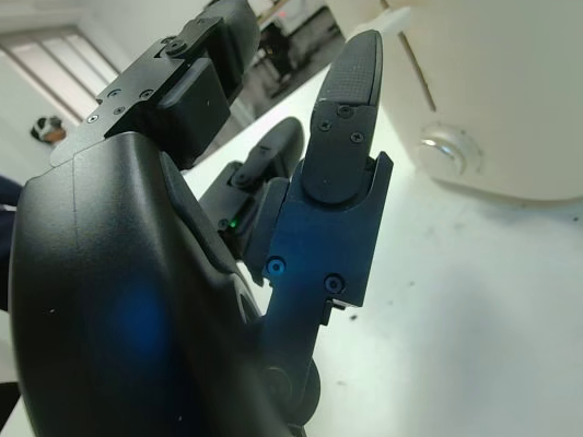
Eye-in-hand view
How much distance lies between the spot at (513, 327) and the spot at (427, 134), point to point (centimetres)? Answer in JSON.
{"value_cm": 10.1}
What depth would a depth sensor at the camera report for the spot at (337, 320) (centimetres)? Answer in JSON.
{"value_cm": 19.9}
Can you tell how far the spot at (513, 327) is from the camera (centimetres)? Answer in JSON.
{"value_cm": 14.5}
